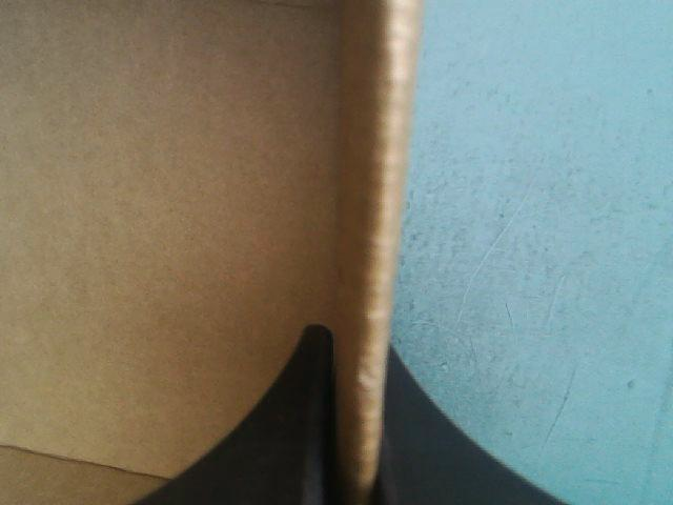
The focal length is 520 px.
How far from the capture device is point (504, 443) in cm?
29.0

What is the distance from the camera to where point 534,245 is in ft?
0.99

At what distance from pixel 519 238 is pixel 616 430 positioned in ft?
0.39

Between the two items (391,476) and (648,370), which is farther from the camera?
(648,370)

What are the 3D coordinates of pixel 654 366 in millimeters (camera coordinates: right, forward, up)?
(179, 294, -78)

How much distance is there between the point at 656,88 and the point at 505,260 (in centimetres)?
13.9

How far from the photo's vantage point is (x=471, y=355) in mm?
296

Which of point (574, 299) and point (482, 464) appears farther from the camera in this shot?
point (574, 299)

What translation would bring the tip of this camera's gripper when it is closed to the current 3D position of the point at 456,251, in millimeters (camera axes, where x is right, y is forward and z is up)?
(69, 180, 18)

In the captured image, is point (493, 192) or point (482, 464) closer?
point (482, 464)

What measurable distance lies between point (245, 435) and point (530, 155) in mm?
276

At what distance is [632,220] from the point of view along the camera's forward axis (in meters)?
0.30

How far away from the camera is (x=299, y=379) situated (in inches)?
3.67

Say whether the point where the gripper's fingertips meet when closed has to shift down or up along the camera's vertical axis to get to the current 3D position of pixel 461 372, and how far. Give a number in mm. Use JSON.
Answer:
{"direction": "down", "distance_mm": 50}

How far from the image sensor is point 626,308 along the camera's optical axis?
298 millimetres

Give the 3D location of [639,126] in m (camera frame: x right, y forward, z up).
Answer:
(0.180, 0.311, 0.060)

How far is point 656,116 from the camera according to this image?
1.021 ft

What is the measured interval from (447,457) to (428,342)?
23.2 cm

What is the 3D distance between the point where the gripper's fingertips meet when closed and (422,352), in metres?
0.18

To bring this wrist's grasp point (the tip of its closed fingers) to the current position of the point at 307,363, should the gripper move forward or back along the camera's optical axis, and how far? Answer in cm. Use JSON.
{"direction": "back", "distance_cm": 2.4}

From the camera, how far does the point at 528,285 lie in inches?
11.81

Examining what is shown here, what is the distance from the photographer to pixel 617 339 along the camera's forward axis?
0.971 feet

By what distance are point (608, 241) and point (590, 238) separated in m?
0.01

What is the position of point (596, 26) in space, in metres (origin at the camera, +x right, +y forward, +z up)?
(0.159, 0.319, 0.122)

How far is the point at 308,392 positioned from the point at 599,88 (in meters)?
0.30
